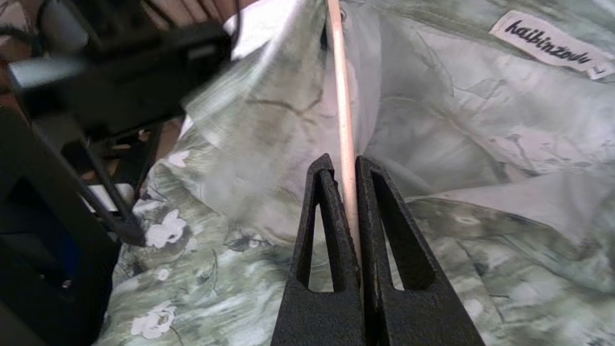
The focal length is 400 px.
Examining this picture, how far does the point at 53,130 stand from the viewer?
202mm

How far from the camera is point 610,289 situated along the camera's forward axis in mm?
217

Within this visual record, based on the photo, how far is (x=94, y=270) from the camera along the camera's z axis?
1.462 feet

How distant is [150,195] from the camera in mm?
466

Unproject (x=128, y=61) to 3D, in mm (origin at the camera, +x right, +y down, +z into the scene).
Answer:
(-89, -56, 201)

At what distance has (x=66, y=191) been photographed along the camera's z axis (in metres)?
0.403

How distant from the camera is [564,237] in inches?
9.67

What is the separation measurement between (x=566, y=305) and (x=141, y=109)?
0.860ft

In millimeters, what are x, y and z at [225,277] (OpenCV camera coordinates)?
(-74, 94, 356)

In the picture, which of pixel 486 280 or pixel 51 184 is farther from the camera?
pixel 51 184

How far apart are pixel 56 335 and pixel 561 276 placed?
427mm

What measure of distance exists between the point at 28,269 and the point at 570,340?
407 millimetres

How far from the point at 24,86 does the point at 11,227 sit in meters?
0.294

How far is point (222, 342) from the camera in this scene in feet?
1.014

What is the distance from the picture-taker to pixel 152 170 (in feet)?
1.609

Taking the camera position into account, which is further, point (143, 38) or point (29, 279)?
point (29, 279)

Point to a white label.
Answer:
[550,44]

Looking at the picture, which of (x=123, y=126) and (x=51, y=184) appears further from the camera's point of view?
(x=51, y=184)

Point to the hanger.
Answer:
(344, 115)
